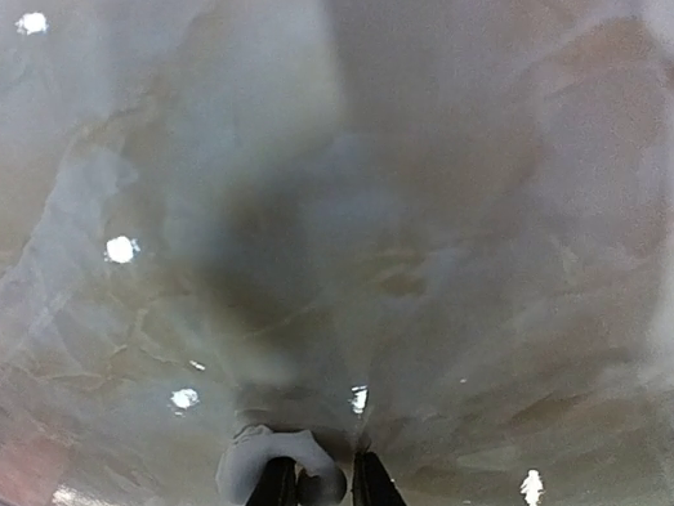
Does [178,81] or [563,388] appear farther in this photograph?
[563,388]

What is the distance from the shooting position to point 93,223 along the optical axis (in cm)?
6.6

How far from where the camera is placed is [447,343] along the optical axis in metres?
0.073

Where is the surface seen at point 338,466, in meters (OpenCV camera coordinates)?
(0.001, 0.053, 0.100)

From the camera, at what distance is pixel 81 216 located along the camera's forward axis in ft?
0.216

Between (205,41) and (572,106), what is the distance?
48 mm

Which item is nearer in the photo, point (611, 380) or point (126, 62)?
point (126, 62)

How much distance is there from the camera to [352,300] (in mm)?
70

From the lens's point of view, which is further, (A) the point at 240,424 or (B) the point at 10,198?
(A) the point at 240,424

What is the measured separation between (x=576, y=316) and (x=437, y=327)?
25 mm

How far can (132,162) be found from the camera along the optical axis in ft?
0.195

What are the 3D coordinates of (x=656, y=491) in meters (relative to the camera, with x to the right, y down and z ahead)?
(0.107, 0.079, 0.104)

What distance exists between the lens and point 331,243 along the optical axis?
6.4 cm

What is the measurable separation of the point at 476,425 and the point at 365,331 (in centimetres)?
3.6

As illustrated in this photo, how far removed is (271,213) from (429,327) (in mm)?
32

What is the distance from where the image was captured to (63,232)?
68mm

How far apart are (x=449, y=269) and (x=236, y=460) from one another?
0.067 meters

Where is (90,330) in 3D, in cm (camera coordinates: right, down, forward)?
(-5.1, 1.6, 8.1)

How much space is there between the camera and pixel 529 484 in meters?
0.100

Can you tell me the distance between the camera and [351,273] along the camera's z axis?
0.067 metres
